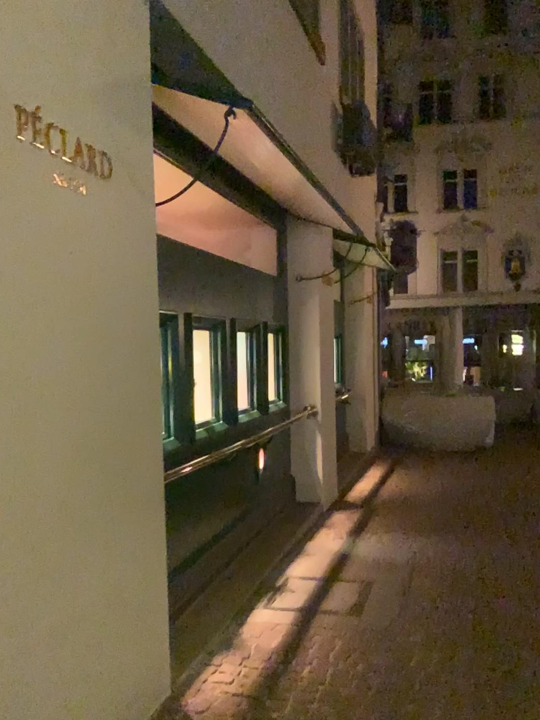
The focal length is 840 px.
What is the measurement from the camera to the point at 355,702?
12.0 ft

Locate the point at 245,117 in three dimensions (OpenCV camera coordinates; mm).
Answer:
(-121, -1201, 4215)

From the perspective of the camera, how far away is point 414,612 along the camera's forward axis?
474 cm

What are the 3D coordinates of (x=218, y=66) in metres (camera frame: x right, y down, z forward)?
(-0.27, -1.52, 4.40)

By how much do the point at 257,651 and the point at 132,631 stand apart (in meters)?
1.03

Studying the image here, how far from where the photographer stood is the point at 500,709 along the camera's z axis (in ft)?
11.9

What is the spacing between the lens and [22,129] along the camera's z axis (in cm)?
252

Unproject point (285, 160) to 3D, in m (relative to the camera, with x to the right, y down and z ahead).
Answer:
(0.08, -1.11, 4.74)

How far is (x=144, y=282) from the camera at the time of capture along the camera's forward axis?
353 centimetres

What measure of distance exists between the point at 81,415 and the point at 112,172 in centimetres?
98

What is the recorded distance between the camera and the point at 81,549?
285 centimetres

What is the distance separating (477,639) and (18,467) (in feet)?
9.53

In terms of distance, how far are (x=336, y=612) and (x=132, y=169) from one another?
2693mm

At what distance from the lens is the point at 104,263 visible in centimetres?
315

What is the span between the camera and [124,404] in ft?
10.9

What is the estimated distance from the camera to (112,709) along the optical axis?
3063 mm
